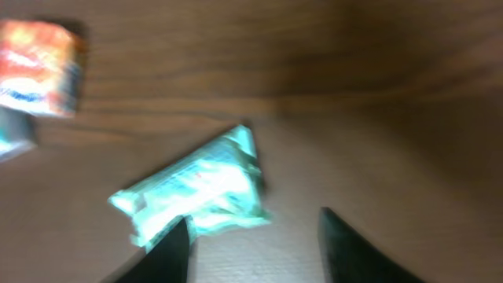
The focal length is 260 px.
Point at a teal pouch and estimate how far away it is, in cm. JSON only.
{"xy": [205, 189], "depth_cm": 19.3}
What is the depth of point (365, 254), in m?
0.062
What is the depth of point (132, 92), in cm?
23.2
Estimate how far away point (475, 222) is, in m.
0.201
